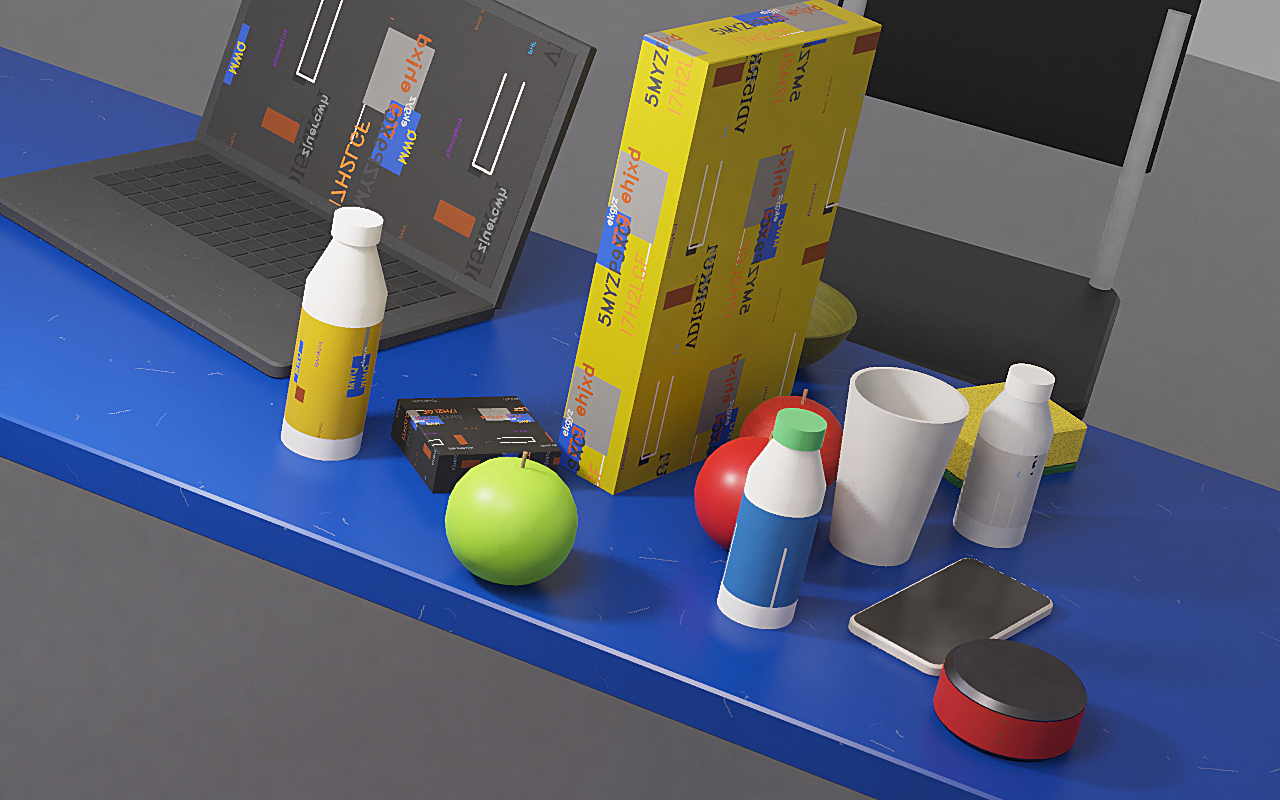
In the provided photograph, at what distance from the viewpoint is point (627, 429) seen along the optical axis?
183.0 centimetres

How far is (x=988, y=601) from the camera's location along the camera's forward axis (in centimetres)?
180.6

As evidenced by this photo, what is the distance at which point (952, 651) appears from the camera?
1687 millimetres

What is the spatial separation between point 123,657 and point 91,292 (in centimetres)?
134.4

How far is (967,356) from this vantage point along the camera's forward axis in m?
3.31

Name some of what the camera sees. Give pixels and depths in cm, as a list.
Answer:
- cup (892, 461): 179.7 cm
- box (713, 235): 181.2 cm

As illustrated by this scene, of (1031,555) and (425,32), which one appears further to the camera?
(425,32)

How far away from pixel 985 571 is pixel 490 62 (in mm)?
523

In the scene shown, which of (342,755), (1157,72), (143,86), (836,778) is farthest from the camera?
(143,86)

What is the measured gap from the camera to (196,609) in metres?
3.37

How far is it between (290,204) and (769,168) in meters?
0.46

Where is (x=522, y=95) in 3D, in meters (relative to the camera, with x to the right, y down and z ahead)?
(-0.083, -0.214, 2.040)

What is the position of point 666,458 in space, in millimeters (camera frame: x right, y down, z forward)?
(17, 38, 1884)

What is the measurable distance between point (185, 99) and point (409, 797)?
1999mm

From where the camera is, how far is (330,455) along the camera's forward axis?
71.47 inches

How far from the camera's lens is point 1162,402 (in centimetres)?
448.4

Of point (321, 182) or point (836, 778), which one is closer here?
point (836, 778)

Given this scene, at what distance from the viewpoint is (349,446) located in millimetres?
1820
